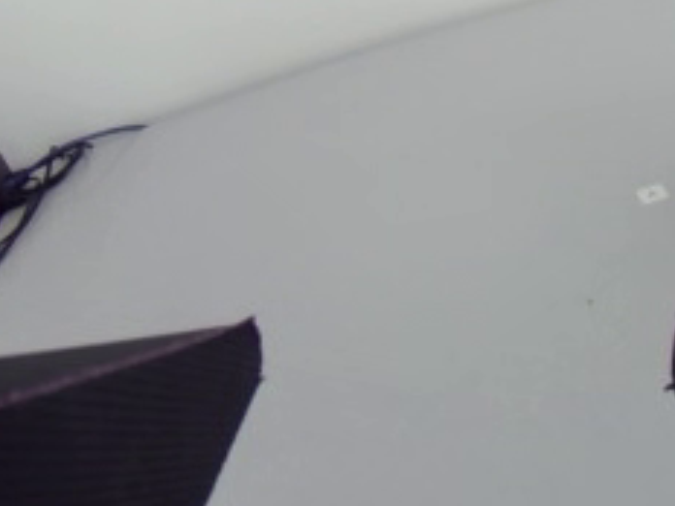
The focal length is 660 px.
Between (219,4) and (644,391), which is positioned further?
(219,4)

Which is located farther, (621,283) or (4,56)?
(4,56)

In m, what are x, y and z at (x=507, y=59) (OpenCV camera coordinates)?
(0.159, -0.183, 0.590)

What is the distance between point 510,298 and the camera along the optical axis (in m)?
0.372

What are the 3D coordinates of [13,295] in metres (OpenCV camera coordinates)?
(-0.320, 0.049, 0.593)

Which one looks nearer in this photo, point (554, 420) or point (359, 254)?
point (554, 420)

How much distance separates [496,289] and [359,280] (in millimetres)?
94

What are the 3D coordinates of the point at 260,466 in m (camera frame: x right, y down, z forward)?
(-0.045, 0.117, 0.348)

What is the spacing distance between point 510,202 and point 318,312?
0.488ft

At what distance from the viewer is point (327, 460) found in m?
0.335

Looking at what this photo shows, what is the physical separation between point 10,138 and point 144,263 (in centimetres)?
41.1

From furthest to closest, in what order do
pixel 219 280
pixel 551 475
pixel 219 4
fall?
pixel 219 4, pixel 219 280, pixel 551 475

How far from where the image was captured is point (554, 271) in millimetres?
372

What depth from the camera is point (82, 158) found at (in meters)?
0.783

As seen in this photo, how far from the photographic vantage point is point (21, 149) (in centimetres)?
81.6

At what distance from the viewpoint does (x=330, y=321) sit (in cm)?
41.3

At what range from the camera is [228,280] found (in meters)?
0.482

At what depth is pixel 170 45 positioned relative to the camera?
72.6 centimetres

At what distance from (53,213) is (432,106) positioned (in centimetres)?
43.0

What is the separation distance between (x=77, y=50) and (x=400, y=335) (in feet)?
1.876

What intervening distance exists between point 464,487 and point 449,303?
0.124 metres

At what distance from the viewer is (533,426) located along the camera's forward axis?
0.995ft

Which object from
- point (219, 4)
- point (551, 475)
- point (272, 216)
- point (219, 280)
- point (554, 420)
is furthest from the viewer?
point (219, 4)
